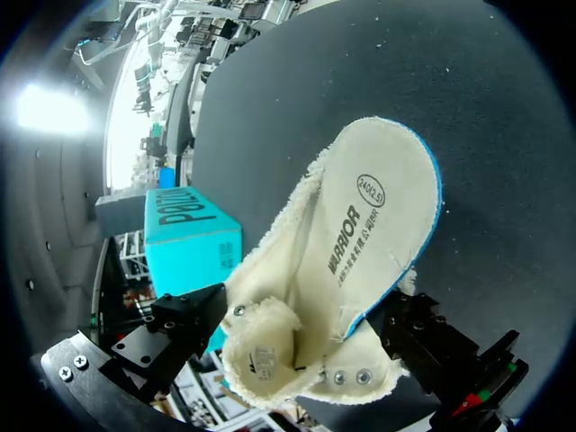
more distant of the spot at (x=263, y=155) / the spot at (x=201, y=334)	spot at (x=263, y=155)
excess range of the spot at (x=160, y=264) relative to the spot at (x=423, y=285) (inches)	4.1
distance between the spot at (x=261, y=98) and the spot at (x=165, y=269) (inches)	10.7
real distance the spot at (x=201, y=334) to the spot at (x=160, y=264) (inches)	8.1
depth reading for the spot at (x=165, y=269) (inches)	8.6
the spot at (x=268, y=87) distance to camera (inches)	7.9
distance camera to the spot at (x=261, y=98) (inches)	8.4
